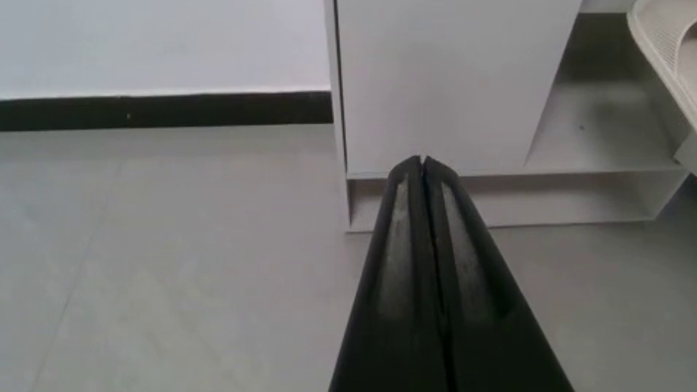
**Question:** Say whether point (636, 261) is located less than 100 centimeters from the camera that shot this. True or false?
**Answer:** True.

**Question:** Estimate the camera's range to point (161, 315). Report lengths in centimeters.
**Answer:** 61.8

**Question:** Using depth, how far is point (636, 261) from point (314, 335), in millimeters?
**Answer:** 462

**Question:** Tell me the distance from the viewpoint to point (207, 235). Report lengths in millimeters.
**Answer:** 683

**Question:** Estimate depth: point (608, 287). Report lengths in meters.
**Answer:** 0.620

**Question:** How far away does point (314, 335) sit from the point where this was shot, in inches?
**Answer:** 23.4

